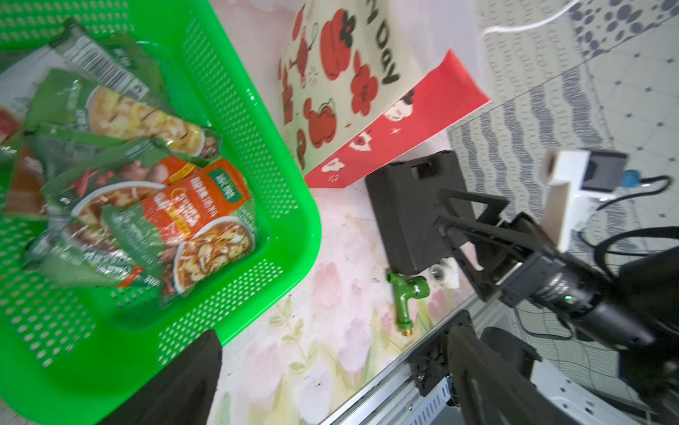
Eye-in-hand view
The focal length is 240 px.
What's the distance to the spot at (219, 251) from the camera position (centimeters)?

28.4 cm

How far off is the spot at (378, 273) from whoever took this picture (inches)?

17.4 in

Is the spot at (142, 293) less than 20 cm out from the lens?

nope

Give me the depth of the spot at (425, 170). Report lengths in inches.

20.7 in

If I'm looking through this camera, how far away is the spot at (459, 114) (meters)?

0.228 m

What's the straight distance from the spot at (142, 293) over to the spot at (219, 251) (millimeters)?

91 mm

